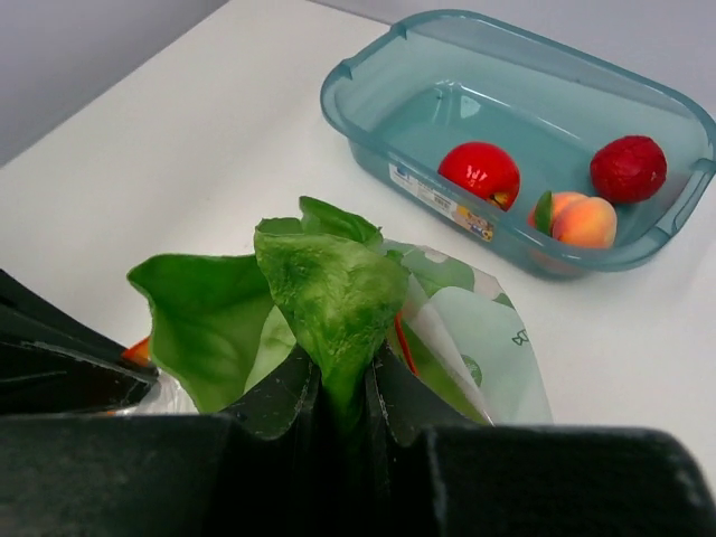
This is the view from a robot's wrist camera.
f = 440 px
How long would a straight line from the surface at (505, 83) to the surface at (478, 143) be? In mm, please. 168 mm.
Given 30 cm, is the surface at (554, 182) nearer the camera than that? No.
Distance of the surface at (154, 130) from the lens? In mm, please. 564 mm.
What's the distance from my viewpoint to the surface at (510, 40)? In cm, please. 50.4 cm.
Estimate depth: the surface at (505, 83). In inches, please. 21.0 in.
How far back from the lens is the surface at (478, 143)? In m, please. 0.422 m.
